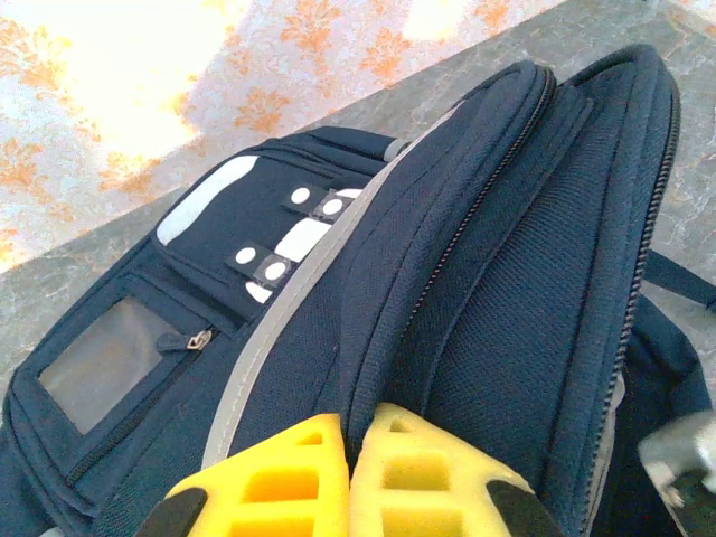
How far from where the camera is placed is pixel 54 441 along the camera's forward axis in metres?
0.255

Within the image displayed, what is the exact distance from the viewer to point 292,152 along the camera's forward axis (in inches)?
14.77

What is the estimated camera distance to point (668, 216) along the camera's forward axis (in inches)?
14.39

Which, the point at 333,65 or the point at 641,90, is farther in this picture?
the point at 333,65

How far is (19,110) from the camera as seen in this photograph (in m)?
0.338

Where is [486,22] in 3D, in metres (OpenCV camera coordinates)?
(0.151, -0.279, 0.494)

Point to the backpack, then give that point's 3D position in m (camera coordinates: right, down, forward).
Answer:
(471, 280), at (0.028, 0.002, 0.102)

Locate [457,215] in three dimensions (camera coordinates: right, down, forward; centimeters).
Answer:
(2.4, -1.2, 10.0)

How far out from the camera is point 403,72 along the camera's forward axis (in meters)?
0.488

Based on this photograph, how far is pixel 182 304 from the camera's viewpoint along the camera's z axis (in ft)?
0.936

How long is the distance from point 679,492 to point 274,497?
0.510 feet

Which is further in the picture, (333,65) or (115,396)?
(333,65)

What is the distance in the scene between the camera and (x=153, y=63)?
0.358 m

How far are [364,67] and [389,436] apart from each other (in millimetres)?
454

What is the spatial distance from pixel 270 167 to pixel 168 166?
140 mm

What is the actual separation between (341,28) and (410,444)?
0.430m

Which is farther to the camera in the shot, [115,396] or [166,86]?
[166,86]

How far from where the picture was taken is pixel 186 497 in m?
0.061
